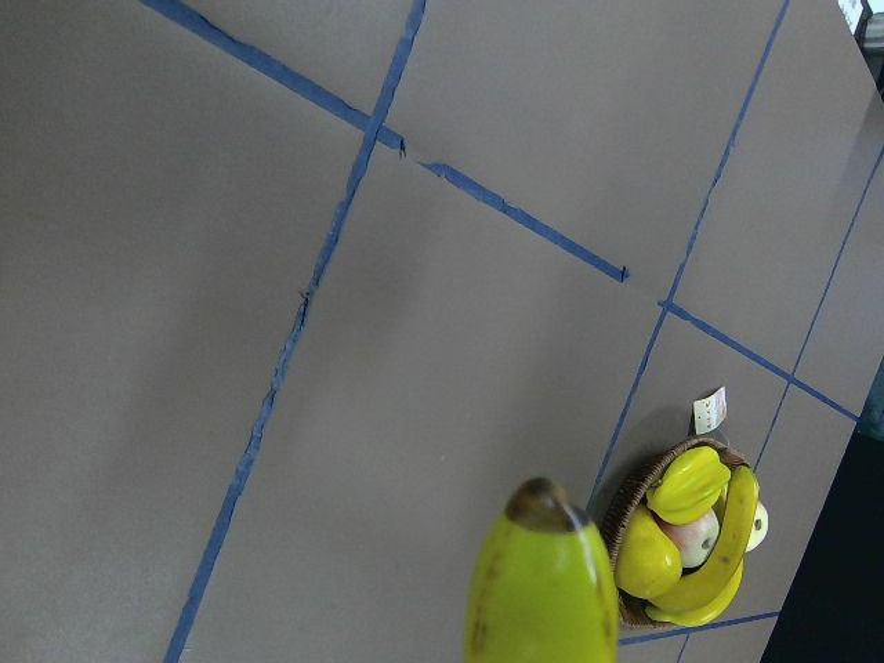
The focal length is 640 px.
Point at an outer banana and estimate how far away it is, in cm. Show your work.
Pixel: (542, 607)
Endpoints: (475, 570), (611, 570)
Size in pixels = 611 − 475 = 136 px
Actual size ≈ 3.5 cm
Distance from the camera = focal length × actual size / size in pixels = 640 × 3.5 / 136 = 16.5 cm
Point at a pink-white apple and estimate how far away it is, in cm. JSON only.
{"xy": [695, 537], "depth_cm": 67.7}
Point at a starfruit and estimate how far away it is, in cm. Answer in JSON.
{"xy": [695, 477], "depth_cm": 65.5}
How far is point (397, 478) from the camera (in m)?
0.478
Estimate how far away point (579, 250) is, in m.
0.545
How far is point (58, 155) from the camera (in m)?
0.289
